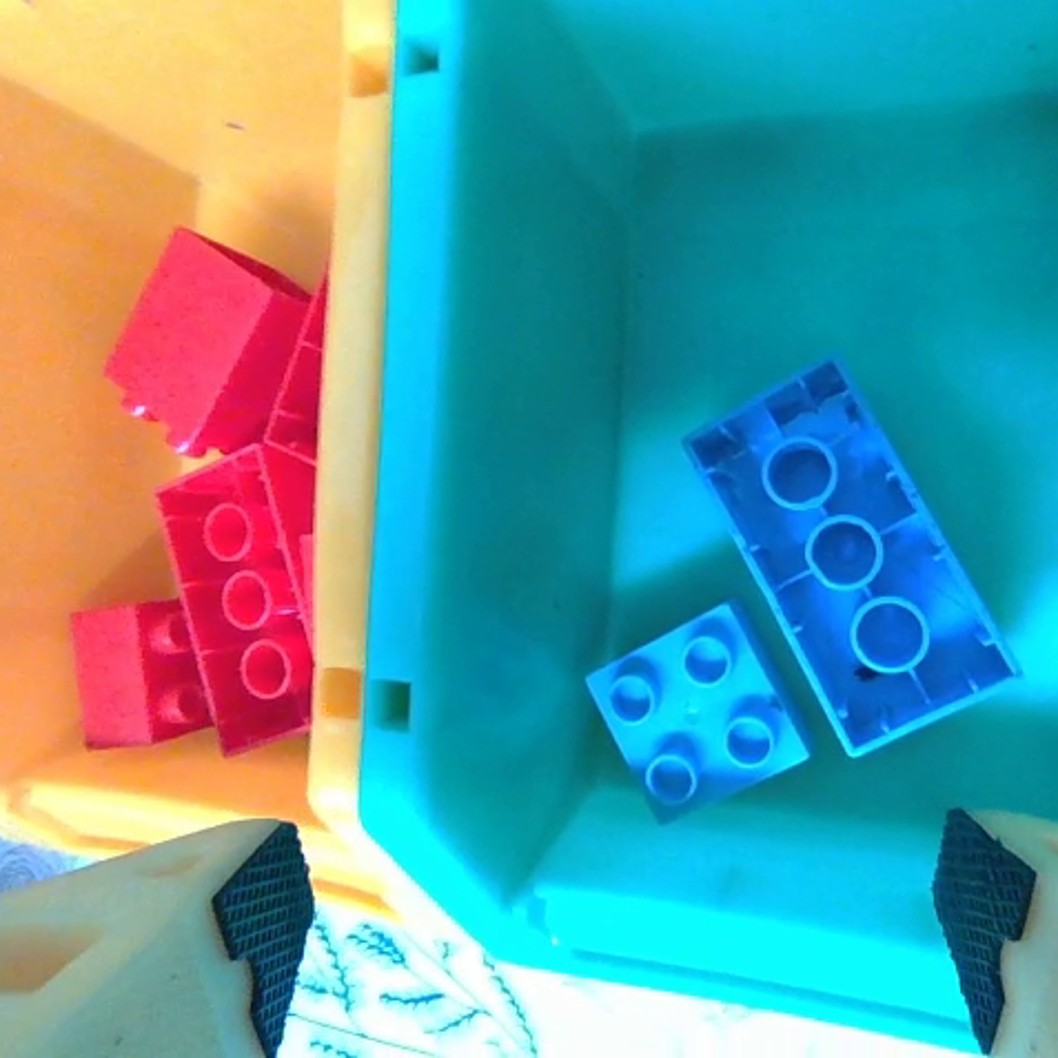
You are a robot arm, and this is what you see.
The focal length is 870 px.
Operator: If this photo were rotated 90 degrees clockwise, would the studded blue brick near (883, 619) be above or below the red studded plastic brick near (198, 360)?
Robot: below
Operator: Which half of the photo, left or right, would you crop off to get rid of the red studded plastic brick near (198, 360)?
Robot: left
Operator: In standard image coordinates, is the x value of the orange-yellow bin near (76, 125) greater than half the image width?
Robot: no
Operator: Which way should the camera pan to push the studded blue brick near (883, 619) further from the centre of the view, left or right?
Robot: left
